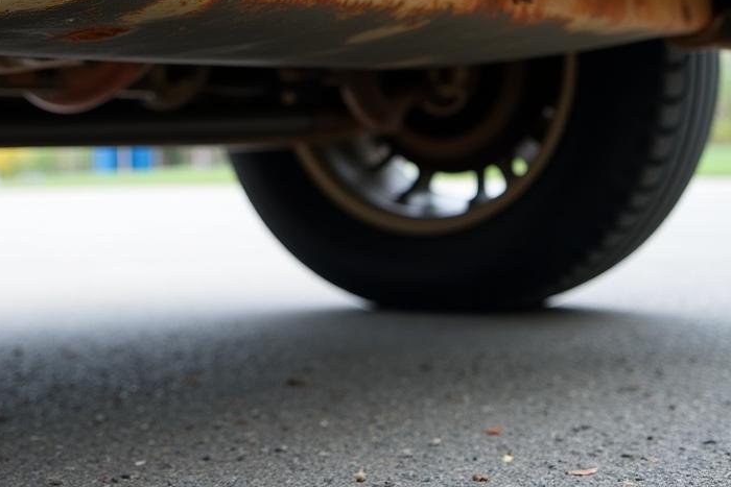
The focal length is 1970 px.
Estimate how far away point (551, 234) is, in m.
2.526
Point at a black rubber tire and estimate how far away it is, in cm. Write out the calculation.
Position in the image: (544, 221)
Endpoints: (313, 268), (711, 123)
Size in the image = √((711 - 313)² + (268 - 123)²) = 424 px
Actual size ≈ 54.6 cm
Depth = focal length × actual size / size in the image = 1970 × 54.6 / 424 = 253.7 cm
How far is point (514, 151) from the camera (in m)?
2.637
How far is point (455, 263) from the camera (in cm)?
263.2
